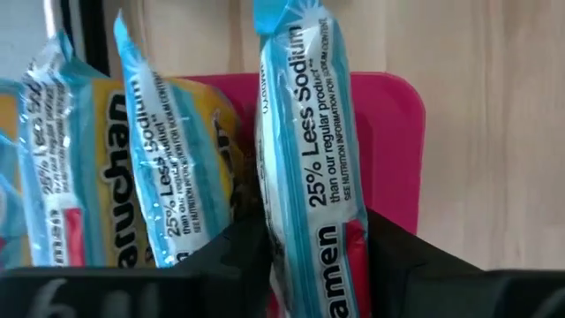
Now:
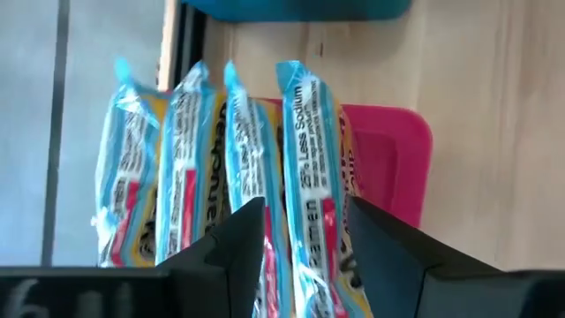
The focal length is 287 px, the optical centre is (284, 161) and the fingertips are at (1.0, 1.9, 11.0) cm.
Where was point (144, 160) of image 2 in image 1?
[4, 199]
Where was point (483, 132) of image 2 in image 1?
[467, 89]
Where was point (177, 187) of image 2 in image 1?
[56, 235]
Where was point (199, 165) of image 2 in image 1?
[83, 200]
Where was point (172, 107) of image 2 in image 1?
[24, 109]
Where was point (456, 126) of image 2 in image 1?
[436, 86]
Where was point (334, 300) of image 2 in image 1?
out of view
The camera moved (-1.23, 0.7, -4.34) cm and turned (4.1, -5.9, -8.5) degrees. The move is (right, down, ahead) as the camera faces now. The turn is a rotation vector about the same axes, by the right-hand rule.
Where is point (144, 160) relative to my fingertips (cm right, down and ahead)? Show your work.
Match in image 1: (4, 199)
Lens distortion: small
With the camera's turn undone = (4, 199) rotated by (-4.1, 5.9, 8.5) degrees = (51, 179)
Disparity in x = 51 − 144 = -93 px
Pixels from centre = 51 − 284 = -233 px
Depth = (focal length × move right − pixels from centre × move ahead) ÷ disparity = (287 × (-1.23) − (-233) × (-4.34)) ÷ (-93) = (-353.01 − 1011.22) ÷ (-93) = -1364.23 ÷ (-93) = 14.7 cm
Right of the camera = (x − centre x) × depth ÷ focal length = (144 − 284) × 14.7 ÷ 287 = -7.2 cm
Down from the camera = (y − centre y) × depth ÷ focal length = (160 − 161) × 14.7 ÷ 287 = -0.1 cm
Offset = (right, down, depth) − fingertips = (-7.2, -0.1, 14.7) − (1.0, 1.9, 11.0) = (-8.2, -2.0, 3.7) cm
Between the fingers? no
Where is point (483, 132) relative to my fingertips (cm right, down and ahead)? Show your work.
Match in image 1: (467, 89)
Lens distortion: small
With the camera's turn undone = (467, 89) rotated by (-4.1, 5.9, 8.5) degrees = (517, 137)
Disparity in x = 517 − 483 = 34 px
Pixels from centre = 517 − 284 = 233 px
Depth = (focal length × move right − pixels from centre × move ahead) ÷ disparity = (287 × (-1.23) − 233 × (-4.34)) ÷ 34 = (-353.01 − (-1011.22)) ÷ 34 = 658.21 ÷ 34 = 19.4 cm
Right of the camera = (x − centre x) × depth ÷ focal length = (483 − 284) × 19.4 ÷ 287 = 13.5 cm
Down from the camera = (y − centre y) × depth ÷ focal length = (132 − 161) × 19.4 ÷ 287 = -2.0 cm
Offset = (right, down, depth) − fingertips = (13.5, -2.0, 19.4) − (1.0, 1.9, 11.0) = (12.5, -3.9, 8.4) cm
Between the fingers? no
